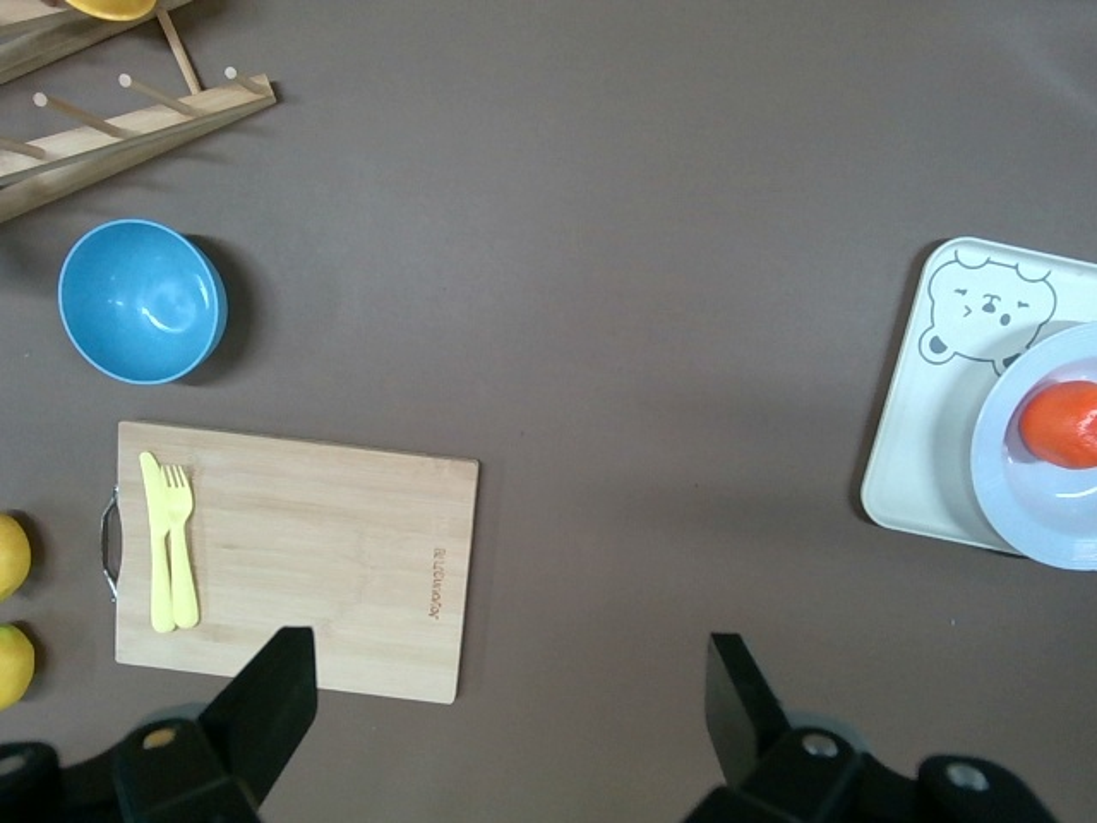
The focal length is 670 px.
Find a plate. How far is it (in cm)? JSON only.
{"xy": [1029, 515], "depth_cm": 60.5}
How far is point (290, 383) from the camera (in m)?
0.604
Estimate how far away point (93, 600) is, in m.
0.638
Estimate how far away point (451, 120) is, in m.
0.569
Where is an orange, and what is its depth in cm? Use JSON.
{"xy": [1067, 424], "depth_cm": 54.1}
